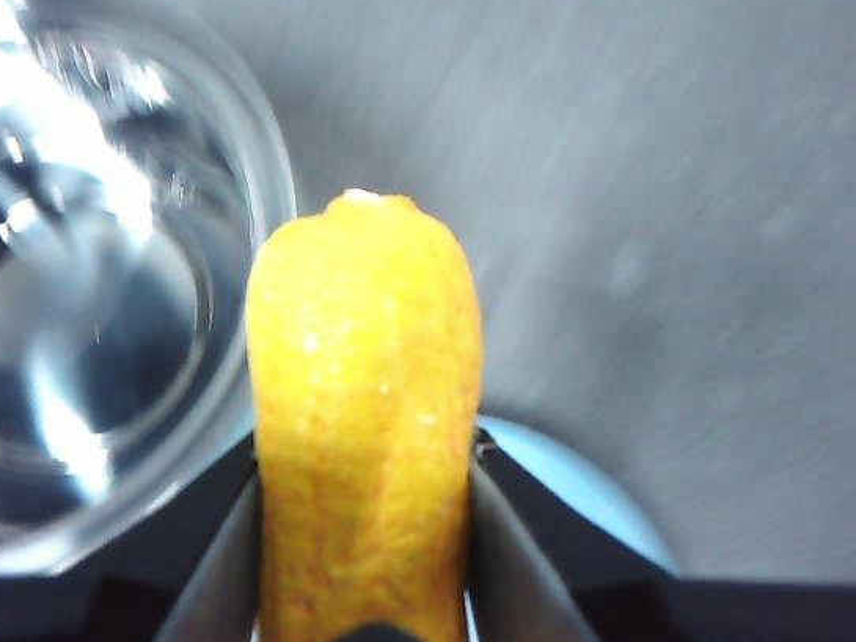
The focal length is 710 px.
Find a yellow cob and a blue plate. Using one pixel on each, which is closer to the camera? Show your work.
Yellow cob: at (362, 434), depth ≈ 9.6 cm
Blue plate: at (589, 498), depth ≈ 32.0 cm
Comparison: 9.6 < 32.0
Closer: yellow cob
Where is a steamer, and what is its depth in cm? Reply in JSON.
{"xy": [25, 292], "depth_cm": 34.2}
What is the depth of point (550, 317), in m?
0.37
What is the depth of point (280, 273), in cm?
10.6
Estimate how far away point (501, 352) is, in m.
0.36
